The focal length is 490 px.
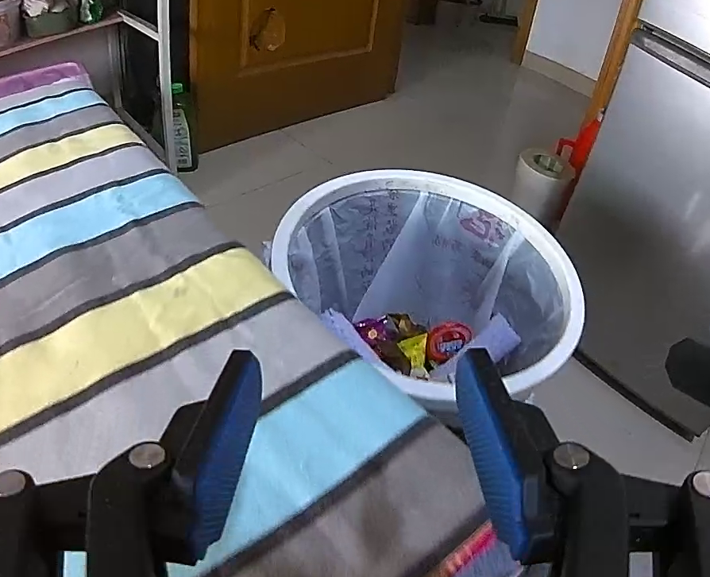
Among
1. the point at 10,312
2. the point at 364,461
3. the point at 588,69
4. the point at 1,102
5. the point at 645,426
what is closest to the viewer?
the point at 364,461

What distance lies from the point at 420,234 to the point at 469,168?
1043mm

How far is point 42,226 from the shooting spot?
0.273m

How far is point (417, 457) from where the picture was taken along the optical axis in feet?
0.676

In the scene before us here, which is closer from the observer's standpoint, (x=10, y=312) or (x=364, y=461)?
(x=364, y=461)

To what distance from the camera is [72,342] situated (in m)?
0.219

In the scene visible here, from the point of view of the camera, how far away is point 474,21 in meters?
2.995

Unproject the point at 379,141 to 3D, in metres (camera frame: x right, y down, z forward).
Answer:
(0.076, -0.458, 1.475)

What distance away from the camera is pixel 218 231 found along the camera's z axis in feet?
0.978

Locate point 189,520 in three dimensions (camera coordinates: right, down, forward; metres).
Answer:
(-0.026, 0.038, 0.069)

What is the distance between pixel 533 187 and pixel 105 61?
119.2 cm

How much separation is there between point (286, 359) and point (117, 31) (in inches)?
51.60

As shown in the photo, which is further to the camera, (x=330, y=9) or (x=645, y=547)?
(x=330, y=9)

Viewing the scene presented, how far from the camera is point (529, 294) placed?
0.421 metres

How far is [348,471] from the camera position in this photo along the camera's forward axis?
0.197 meters

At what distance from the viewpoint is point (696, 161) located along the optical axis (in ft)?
1.902

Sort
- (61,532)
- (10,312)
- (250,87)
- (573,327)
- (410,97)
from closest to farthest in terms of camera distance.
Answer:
(61,532), (10,312), (573,327), (250,87), (410,97)

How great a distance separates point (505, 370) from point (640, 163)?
45.9 centimetres

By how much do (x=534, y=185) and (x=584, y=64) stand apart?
1697 millimetres

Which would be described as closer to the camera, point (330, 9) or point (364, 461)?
point (364, 461)

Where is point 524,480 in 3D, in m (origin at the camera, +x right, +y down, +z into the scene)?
(0.029, 0.033, 0.076)

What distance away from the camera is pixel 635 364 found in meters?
0.819

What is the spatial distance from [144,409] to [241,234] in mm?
904
